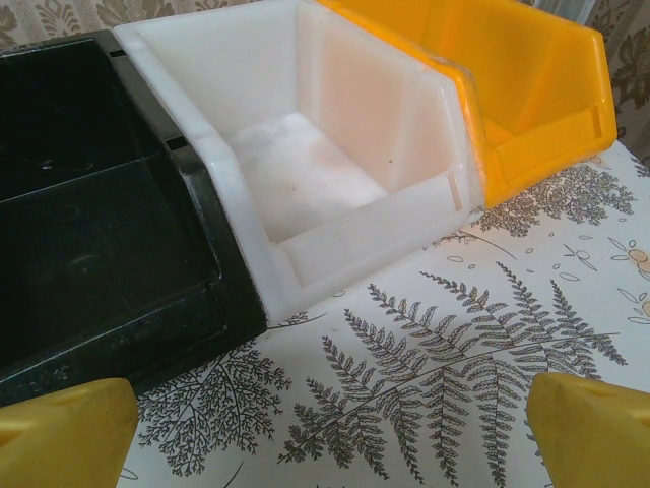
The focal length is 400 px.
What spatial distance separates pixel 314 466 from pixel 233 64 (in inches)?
9.14

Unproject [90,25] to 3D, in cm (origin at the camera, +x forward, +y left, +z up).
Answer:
(37.5, 22.7, 20.8)

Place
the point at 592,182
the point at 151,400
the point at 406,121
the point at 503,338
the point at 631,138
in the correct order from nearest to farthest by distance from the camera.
the point at 151,400 → the point at 503,338 → the point at 406,121 → the point at 592,182 → the point at 631,138

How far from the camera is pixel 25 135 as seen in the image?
0.712 feet

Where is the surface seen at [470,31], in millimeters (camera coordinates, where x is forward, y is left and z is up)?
(287, -104, 155)

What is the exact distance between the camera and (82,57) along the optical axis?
207 mm

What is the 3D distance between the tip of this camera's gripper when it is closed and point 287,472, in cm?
7.3

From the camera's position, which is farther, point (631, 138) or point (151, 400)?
point (631, 138)

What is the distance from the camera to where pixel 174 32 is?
0.22 meters

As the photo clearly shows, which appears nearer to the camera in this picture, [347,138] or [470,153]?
[470,153]

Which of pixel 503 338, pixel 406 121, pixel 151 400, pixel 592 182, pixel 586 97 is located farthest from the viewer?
pixel 592 182

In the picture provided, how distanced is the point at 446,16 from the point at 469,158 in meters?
0.17

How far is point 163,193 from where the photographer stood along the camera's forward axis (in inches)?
9.16

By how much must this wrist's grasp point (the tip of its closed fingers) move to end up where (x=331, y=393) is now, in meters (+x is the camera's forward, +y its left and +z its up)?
(0.072, 0.000, -0.027)

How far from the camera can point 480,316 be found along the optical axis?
0.631 feet

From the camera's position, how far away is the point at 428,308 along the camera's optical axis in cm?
19.4

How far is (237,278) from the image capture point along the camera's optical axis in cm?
14.5

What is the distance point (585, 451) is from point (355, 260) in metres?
0.11

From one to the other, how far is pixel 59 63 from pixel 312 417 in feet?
0.71

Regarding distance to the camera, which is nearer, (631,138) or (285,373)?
(285,373)

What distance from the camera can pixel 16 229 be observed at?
0.717ft

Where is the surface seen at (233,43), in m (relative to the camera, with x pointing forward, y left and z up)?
(0.244, 0.059, 0.124)

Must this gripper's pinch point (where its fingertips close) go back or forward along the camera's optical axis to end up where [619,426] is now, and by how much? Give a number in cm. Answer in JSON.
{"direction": "back", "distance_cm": 2.7}

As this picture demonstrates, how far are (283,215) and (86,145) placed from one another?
128mm

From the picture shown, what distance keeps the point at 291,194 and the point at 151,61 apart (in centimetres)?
10.2

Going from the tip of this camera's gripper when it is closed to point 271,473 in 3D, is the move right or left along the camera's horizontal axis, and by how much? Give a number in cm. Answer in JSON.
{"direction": "left", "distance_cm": 2.2}

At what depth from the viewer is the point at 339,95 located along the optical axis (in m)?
0.26
